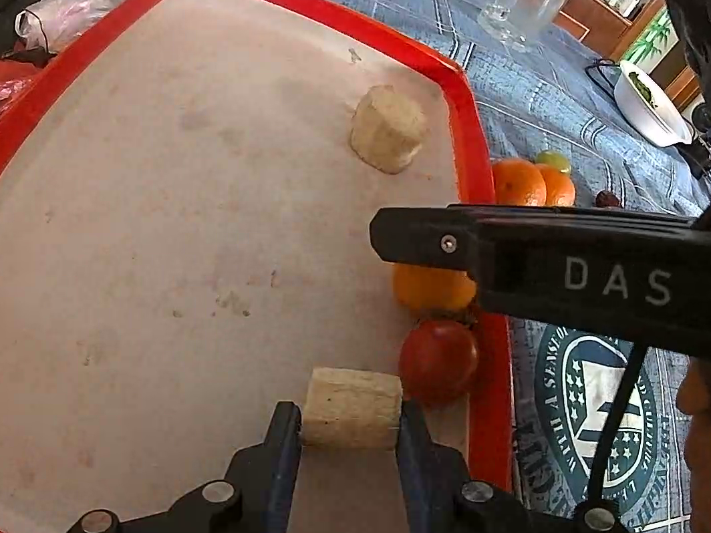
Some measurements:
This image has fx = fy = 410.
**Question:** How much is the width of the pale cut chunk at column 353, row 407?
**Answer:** 0.026 meters.

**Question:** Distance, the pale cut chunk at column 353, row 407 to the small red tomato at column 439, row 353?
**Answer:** 0.041 meters.

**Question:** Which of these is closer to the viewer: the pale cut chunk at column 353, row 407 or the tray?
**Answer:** The pale cut chunk.

